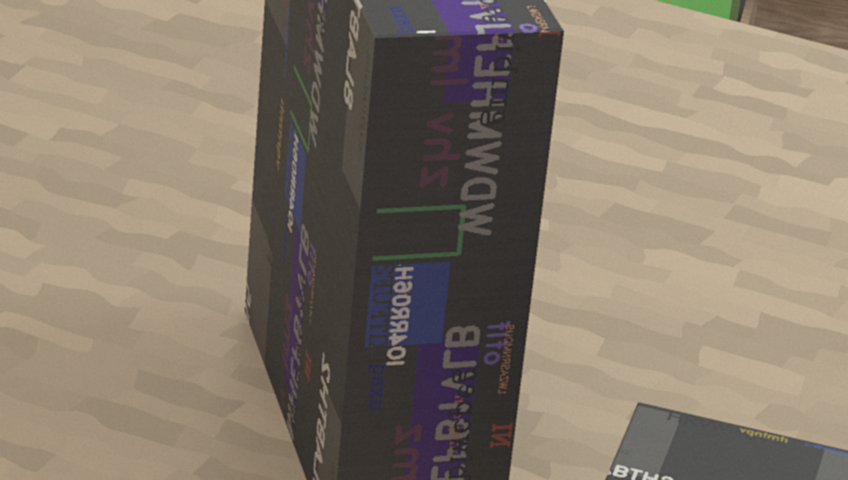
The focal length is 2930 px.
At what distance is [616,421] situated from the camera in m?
1.118

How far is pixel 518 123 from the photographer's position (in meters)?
0.961

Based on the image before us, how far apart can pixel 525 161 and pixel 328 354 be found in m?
0.107

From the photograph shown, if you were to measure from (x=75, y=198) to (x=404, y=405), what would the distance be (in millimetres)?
270

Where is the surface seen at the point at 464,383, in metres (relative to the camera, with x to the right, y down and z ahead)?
(0.014, 0.049, 1.010)

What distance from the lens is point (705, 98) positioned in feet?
4.450

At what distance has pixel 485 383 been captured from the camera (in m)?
1.012

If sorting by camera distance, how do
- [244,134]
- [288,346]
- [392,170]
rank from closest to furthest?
[392,170] → [288,346] → [244,134]

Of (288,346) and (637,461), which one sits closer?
(637,461)

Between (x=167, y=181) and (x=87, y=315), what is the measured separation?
0.371ft

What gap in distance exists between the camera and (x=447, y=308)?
99.2cm

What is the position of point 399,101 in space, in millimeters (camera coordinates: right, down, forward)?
(-8, -45, 945)

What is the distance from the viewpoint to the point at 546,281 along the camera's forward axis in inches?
47.34

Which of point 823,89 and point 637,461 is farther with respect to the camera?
point 823,89

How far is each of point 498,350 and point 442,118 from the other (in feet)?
0.316

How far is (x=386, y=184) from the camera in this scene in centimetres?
96.0

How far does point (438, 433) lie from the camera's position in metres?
1.018

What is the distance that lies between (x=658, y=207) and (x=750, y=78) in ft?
0.459

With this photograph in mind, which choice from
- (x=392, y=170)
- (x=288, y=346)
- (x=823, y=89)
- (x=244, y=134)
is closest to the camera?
(x=392, y=170)

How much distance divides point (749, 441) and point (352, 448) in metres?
0.137

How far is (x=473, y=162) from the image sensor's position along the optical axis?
0.964 meters

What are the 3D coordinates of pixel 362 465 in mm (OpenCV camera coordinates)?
(-21, 78, 1017)
